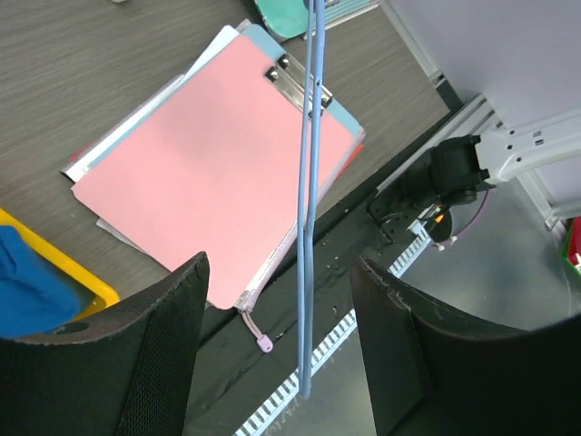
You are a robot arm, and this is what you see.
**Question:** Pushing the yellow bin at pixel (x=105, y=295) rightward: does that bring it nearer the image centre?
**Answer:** Yes.

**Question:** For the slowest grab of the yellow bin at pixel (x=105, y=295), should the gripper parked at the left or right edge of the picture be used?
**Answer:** Right.

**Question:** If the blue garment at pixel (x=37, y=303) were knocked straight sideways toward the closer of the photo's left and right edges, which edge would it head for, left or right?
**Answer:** Left.

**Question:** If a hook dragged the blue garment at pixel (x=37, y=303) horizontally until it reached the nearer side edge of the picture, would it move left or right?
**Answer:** Left.

